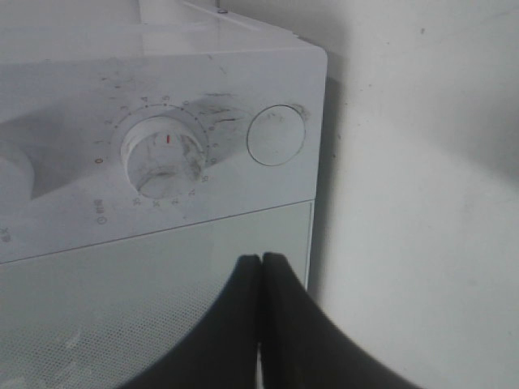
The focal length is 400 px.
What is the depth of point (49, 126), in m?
0.177
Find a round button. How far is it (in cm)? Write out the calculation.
Position in the image: (276, 131)
Opposite edges: (276, 106), (276, 164)
Size in the image = 164 − 106 = 58 px
Physical size ≈ 3.4 cm
Distance from the camera = focal length × physical size / size in the image = 400 × 3.4 / 58 = 23.4 cm
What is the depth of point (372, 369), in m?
0.064
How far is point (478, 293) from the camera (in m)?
0.169
